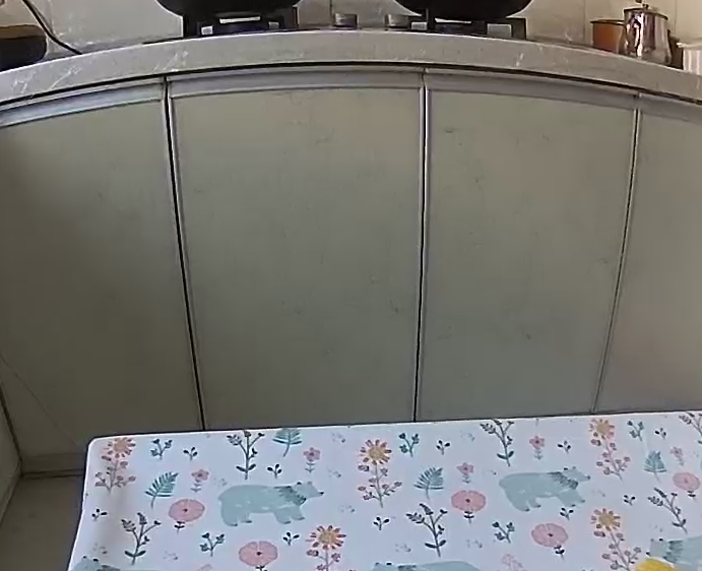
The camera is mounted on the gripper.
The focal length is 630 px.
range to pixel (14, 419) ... 1.043 m.
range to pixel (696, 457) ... 0.419 m.
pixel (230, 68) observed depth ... 0.916 m.
